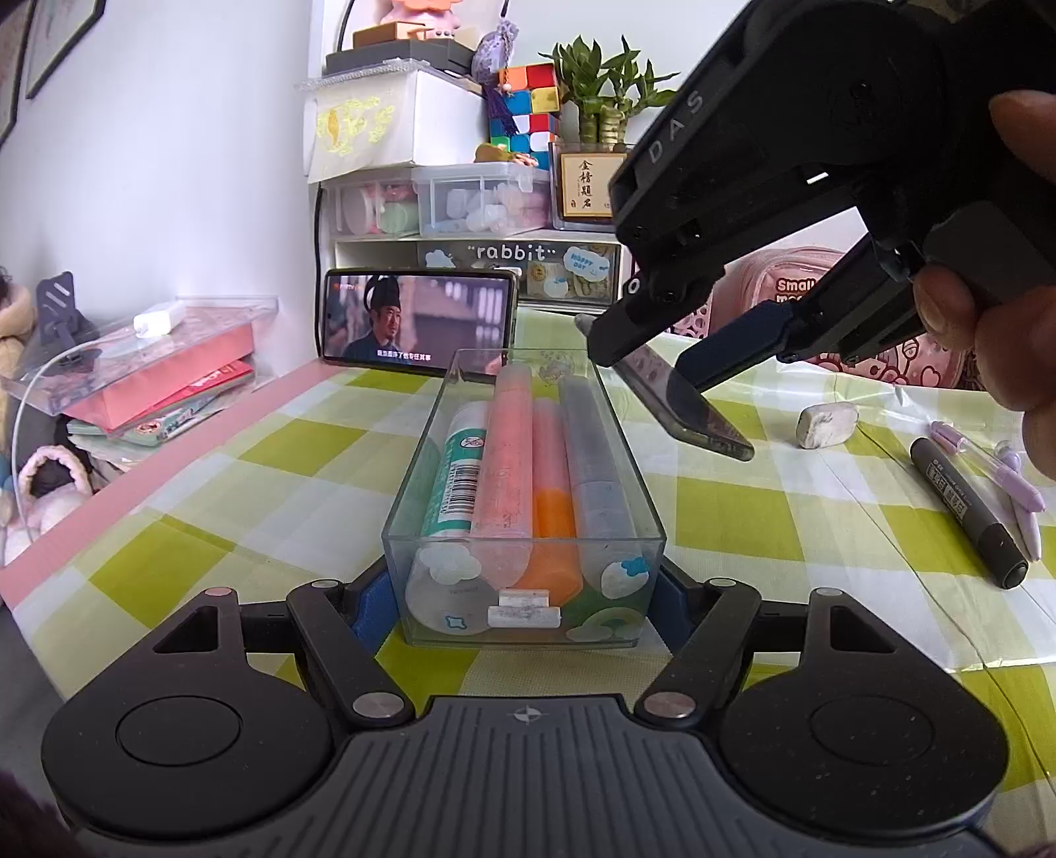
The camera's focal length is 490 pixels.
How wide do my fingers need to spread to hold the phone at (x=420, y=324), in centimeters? 7.5 centimeters
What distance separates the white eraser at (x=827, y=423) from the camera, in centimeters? 24.4 centimeters
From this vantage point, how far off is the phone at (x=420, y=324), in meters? 0.332 meters
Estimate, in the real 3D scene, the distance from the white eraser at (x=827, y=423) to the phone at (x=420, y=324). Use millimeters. 271 millimeters
